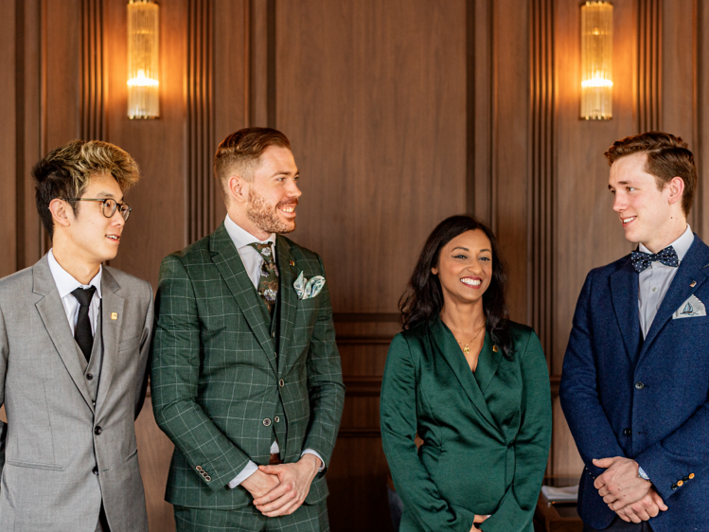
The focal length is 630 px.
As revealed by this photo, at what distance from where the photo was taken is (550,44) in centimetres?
333

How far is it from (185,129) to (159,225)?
0.52m

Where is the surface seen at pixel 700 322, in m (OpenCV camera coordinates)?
(1.16, 0.19, 2.11)

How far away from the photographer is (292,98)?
336 cm

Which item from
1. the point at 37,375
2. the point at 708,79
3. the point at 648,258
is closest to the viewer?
the point at 37,375

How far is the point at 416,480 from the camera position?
2150mm

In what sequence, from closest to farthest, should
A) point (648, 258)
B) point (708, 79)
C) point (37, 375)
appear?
point (37, 375) < point (648, 258) < point (708, 79)

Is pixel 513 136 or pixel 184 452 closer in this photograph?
pixel 184 452

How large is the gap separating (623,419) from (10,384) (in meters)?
2.00

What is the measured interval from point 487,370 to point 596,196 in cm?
155

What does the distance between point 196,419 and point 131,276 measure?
1.83 feet

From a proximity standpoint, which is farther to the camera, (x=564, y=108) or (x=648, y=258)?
(x=564, y=108)

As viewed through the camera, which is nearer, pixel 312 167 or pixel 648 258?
pixel 648 258

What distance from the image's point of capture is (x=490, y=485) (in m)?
2.15

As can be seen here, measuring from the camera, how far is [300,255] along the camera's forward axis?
2.47 m

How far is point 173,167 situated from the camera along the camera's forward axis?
131 inches

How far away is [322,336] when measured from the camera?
2447 mm

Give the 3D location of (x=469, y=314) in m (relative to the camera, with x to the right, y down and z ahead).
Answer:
(0.43, 0.18, 2.40)

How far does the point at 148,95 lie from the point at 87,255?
57.7 inches

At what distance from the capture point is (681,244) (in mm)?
2251

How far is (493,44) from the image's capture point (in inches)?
132

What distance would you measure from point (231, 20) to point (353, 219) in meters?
1.21

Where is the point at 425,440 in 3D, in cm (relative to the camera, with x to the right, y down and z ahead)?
(25, 63, 227)
